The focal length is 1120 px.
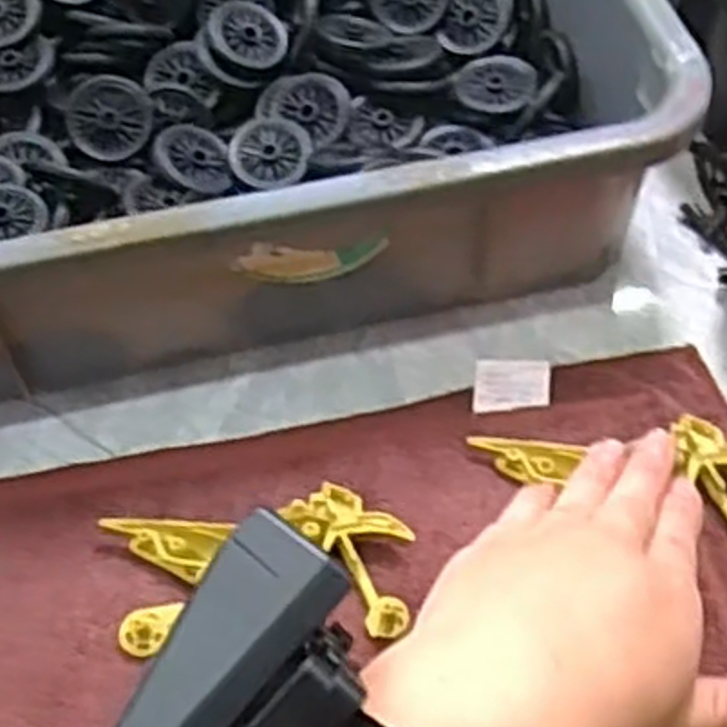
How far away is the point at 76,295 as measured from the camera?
395 mm

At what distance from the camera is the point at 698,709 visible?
32.7cm

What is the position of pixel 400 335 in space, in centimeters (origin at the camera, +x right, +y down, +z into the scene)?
(1.5, -1.2, 46.3)

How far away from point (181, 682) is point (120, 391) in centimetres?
22.6

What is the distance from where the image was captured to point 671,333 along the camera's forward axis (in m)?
0.459

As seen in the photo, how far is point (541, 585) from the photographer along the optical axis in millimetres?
311

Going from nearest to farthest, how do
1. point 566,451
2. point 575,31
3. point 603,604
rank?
1. point 603,604
2. point 566,451
3. point 575,31

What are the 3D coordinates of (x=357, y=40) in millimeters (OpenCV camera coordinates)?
(-3, -151, 523)

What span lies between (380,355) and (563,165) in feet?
0.360

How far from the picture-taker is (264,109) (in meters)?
0.513

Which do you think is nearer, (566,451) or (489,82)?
(566,451)

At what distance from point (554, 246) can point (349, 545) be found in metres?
0.147

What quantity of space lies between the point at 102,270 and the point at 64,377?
0.066m

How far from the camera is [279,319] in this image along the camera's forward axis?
452 mm

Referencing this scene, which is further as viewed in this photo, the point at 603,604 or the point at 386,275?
the point at 386,275

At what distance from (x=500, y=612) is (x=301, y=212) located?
6.24 inches

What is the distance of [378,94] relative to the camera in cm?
51.6

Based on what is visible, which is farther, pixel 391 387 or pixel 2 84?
pixel 2 84

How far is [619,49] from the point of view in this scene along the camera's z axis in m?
0.450

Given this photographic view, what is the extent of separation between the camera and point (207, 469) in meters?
0.431

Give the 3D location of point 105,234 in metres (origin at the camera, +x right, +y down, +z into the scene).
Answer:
(-0.086, -0.043, 0.373)

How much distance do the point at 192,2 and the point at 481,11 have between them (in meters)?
0.137

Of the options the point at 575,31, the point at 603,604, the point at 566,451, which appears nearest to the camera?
the point at 603,604
